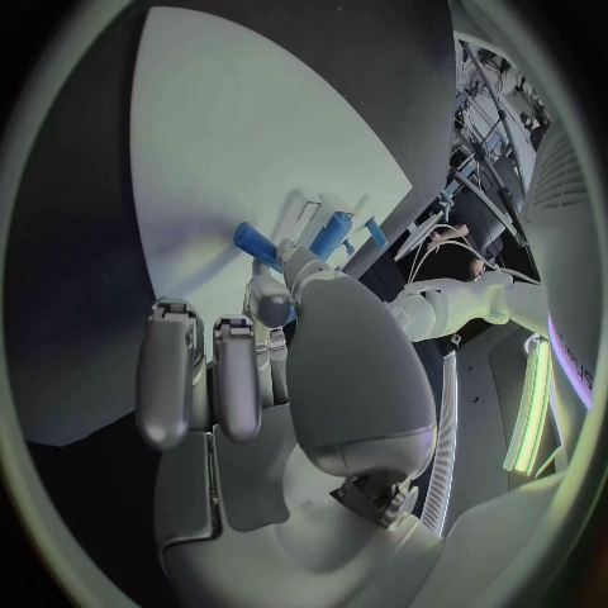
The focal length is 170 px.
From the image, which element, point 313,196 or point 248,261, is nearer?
point 313,196

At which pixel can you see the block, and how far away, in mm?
(333, 233), 162 mm

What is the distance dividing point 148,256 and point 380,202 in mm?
292

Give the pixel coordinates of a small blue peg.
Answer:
[253, 242]

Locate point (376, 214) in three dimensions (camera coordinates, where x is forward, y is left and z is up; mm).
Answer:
(265, -136, 124)

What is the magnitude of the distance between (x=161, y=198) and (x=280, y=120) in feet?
0.240

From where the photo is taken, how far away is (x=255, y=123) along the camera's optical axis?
0.226 ft

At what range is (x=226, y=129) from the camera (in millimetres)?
63

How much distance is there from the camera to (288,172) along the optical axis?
0.109 metres

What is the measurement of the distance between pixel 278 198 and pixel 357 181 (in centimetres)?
10.0

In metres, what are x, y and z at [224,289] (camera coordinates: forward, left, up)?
(0.173, 0.080, 0.012)

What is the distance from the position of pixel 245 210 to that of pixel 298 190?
0.046 meters

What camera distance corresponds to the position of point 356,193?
0.587ft

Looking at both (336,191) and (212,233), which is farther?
(336,191)

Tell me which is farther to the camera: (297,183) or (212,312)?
(212,312)

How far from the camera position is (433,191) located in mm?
405

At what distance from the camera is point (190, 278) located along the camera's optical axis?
0.125m

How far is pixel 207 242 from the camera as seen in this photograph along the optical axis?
0.366ft

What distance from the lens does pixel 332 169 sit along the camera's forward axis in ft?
0.422
